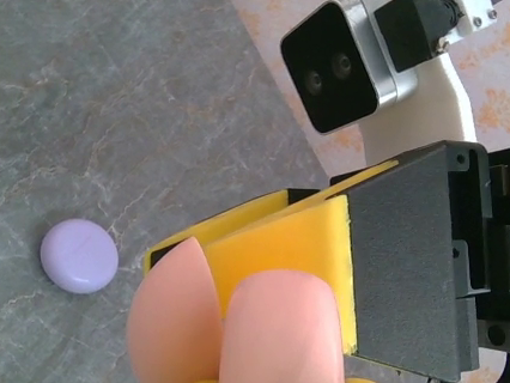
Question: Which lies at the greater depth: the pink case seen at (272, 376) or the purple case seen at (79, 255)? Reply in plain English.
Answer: The purple case, by depth.

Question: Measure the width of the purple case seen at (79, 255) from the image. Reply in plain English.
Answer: Best guess: 4.7 cm.

